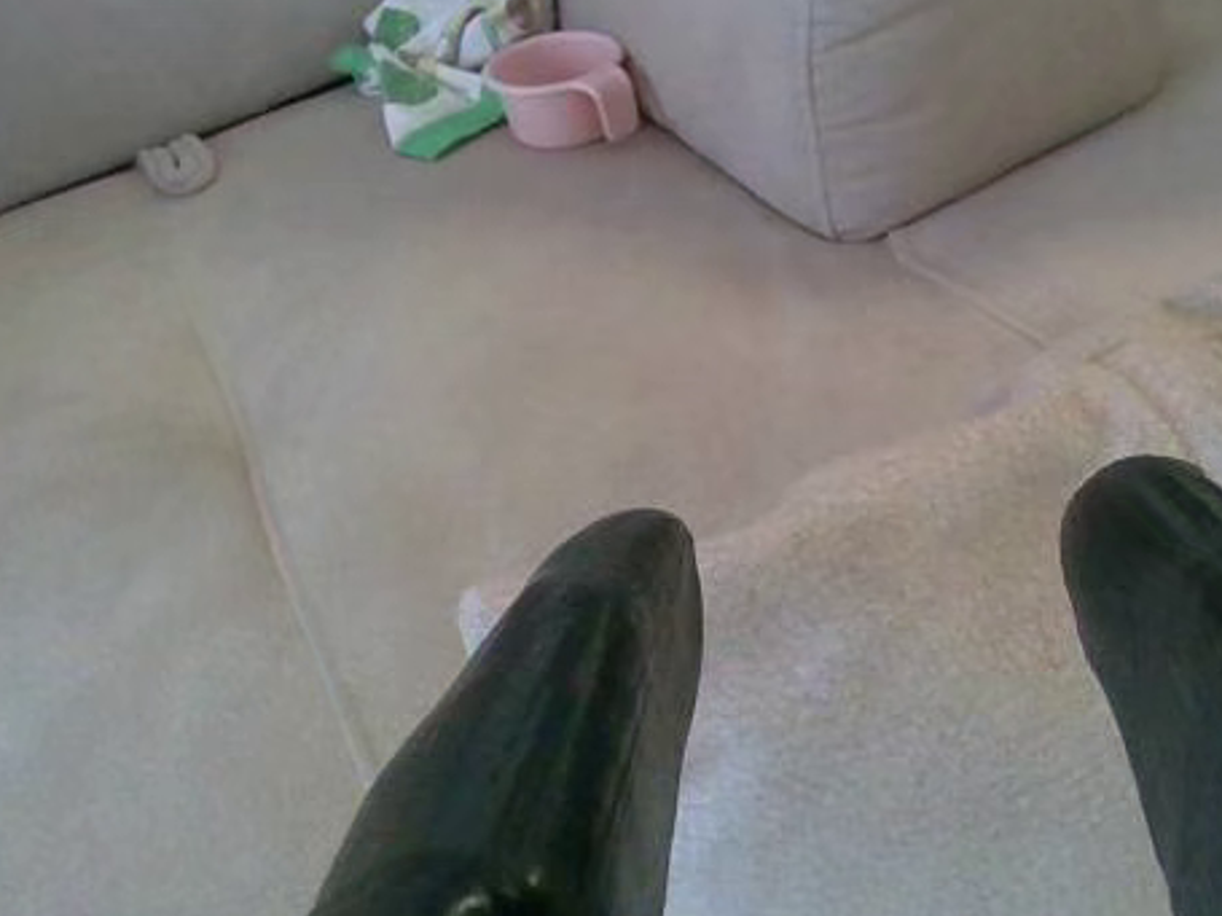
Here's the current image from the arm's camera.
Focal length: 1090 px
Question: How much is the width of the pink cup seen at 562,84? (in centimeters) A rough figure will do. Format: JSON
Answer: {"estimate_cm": 7}

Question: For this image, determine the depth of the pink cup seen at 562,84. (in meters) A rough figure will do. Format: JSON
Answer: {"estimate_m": 0.56}

